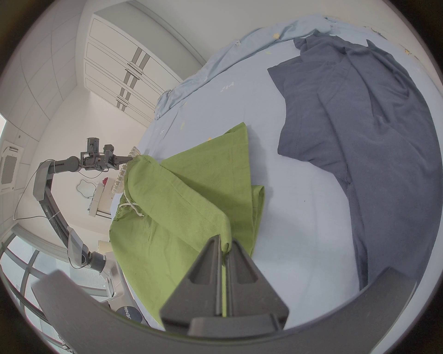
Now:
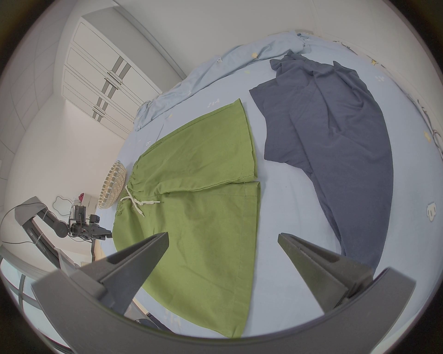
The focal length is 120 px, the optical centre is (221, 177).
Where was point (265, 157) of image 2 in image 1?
[279, 151]
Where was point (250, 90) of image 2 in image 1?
[268, 69]
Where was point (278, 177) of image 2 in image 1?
[295, 183]
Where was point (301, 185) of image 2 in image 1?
[329, 201]
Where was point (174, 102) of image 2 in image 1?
[190, 90]
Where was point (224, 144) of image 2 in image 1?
[228, 132]
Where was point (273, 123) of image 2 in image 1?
[296, 105]
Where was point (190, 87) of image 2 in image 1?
[207, 72]
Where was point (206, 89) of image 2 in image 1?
[223, 73]
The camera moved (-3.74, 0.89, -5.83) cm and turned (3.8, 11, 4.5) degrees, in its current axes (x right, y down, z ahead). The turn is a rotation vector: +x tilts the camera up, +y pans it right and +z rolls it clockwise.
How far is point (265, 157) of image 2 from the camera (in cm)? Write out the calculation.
Same point in image 1: (279, 151)
Lens distortion: too large to triangulate
Depth by eye ~ 20.2 cm
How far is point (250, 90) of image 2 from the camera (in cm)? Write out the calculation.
Same point in image 1: (268, 69)
Lens distortion: too large to triangulate
Depth by eye ~ 31.6 cm
